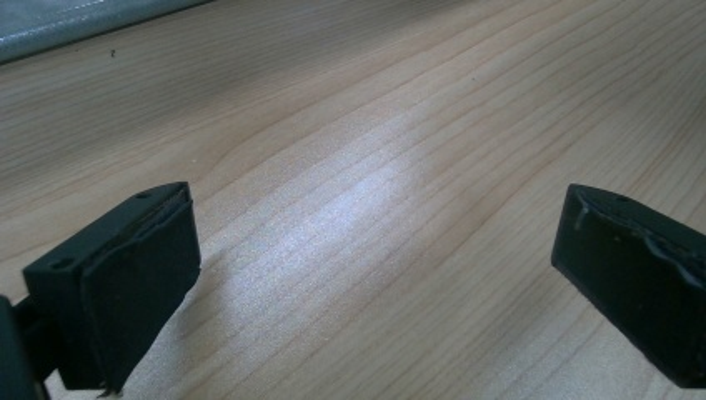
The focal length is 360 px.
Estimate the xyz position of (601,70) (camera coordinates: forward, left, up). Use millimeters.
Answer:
(179, -124, 65)

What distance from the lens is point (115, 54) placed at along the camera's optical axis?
0.461 ft

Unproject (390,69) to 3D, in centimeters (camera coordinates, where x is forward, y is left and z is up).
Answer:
(15.8, -1.6, 5.7)

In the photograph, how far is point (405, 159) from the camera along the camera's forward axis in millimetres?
137

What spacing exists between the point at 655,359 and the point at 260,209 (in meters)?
0.105

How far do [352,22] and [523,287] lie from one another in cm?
13.5

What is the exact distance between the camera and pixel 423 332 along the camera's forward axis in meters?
0.109

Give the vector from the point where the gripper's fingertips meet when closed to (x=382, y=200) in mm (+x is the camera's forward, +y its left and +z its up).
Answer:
(16, 0, 2)

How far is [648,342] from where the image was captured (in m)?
0.068

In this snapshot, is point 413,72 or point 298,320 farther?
point 413,72

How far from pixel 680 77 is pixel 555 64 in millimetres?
70

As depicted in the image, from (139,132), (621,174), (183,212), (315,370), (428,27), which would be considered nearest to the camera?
(183,212)

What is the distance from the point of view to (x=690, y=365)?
61 mm

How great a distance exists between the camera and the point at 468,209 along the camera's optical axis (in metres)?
0.131

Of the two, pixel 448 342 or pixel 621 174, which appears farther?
pixel 621 174

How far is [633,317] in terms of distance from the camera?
0.071 m

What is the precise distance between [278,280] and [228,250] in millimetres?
18

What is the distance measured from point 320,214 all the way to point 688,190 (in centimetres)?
15.4

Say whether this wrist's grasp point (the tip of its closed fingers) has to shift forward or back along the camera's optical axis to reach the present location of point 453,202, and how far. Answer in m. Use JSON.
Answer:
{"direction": "forward", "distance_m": 0.020}

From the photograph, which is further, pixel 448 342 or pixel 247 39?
pixel 247 39

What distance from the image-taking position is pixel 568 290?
0.122 metres

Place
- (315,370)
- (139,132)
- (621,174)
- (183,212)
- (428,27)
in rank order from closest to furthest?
(183,212) < (315,370) < (139,132) < (621,174) < (428,27)

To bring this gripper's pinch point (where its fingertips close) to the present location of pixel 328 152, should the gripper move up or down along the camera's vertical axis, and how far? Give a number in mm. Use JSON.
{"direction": "up", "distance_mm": 20}

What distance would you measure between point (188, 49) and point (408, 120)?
0.094m

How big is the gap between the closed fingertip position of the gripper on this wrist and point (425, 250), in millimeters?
23

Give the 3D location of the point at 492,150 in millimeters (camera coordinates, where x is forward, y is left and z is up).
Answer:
(145, -56, 20)

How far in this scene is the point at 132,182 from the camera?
118 millimetres
